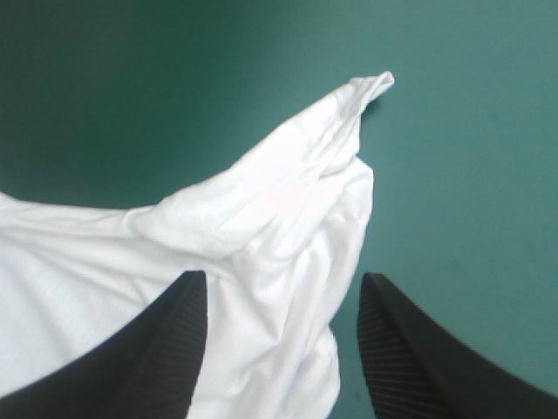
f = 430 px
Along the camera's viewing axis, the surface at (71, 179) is 11.8 in out.
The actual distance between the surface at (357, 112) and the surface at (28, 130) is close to 9.2 in.
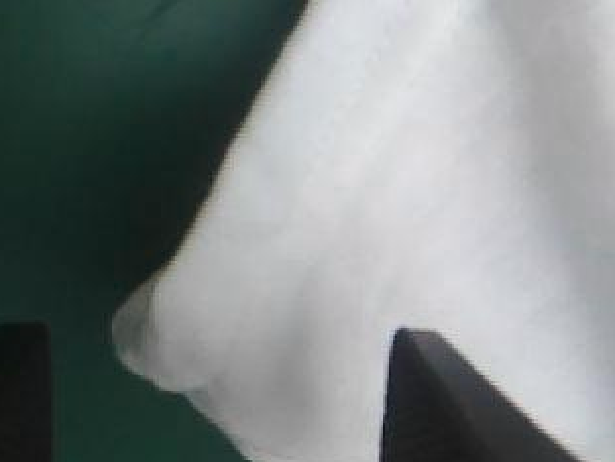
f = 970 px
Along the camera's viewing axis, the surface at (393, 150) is 5.4 in out.
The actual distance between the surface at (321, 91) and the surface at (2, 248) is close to 2.1 in.
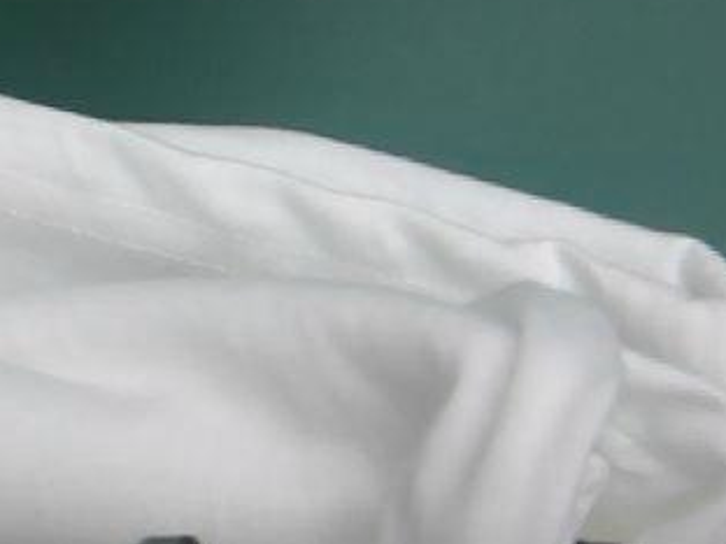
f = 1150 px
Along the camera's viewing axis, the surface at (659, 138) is 7.2 in out.
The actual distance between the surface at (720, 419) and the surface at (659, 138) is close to 1.9 in.
